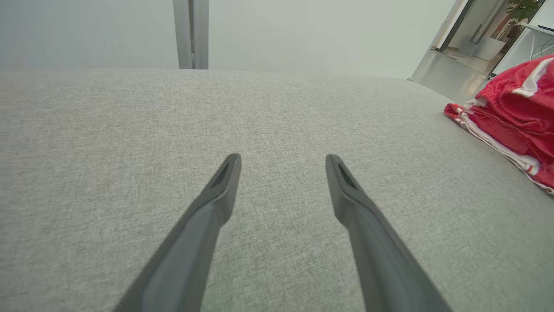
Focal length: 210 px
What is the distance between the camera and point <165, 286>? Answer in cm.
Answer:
5.3 cm
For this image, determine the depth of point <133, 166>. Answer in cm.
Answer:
14.7 cm
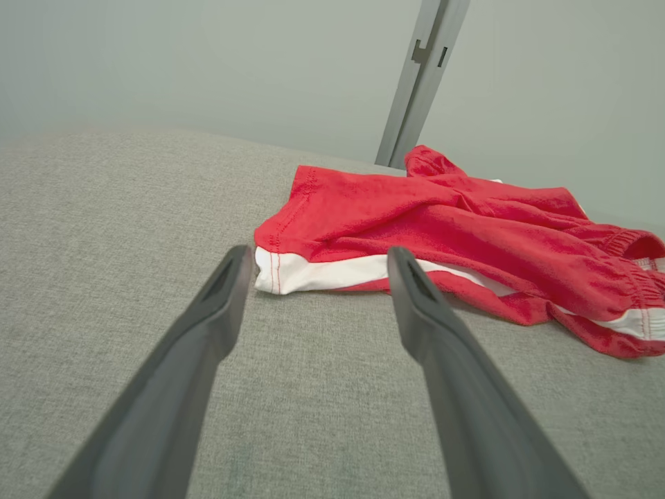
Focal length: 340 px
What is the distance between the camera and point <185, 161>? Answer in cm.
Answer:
34.3 cm
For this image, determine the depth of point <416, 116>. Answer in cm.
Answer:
69.6 cm
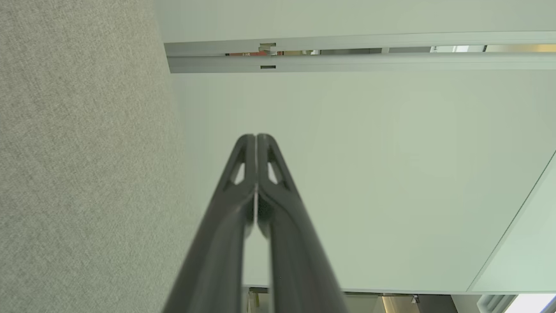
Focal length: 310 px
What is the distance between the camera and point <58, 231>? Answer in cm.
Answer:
18.8 cm
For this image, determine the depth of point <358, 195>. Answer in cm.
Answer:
95.7 cm
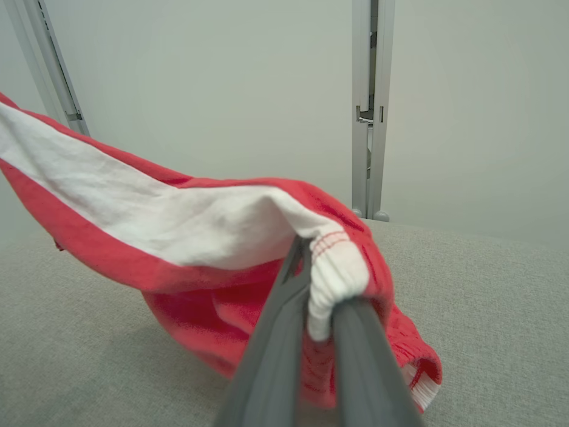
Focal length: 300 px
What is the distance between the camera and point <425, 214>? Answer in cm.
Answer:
71.9 cm
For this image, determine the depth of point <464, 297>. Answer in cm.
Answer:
29.6 cm
